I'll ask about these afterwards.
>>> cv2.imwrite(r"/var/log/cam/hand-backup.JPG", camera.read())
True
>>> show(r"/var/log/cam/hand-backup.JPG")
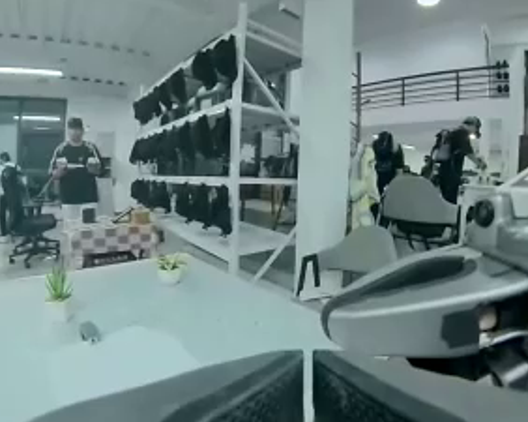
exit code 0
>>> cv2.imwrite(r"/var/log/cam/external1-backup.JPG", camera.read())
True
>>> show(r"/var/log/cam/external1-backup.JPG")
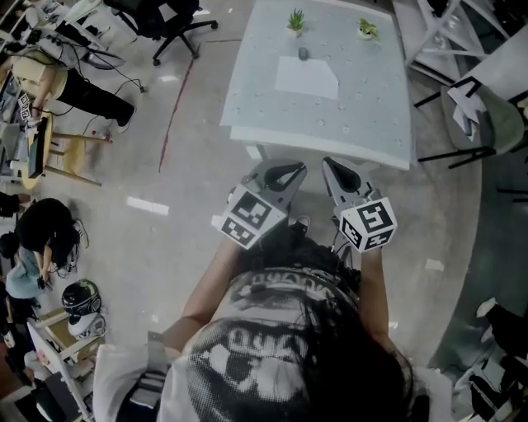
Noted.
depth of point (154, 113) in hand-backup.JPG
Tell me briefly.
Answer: The camera is 251.4cm from point (154, 113) in hand-backup.JPG.
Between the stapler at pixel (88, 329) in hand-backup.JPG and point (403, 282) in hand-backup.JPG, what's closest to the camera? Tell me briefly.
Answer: Point (403, 282) in hand-backup.JPG, I think.
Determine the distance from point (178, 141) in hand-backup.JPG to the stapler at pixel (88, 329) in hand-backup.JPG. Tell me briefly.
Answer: Close to 172.0cm.
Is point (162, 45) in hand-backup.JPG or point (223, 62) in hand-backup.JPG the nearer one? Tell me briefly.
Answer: Point (223, 62) in hand-backup.JPG sits closer.
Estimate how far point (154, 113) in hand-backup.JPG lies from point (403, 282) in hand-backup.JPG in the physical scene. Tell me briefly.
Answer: approx 277.3cm
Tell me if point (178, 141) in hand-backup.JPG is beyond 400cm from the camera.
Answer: No
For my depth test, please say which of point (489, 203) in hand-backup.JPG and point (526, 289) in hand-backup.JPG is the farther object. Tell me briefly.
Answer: Farther: point (489, 203) in hand-backup.JPG
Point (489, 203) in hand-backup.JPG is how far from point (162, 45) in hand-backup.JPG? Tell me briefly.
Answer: 466.7cm
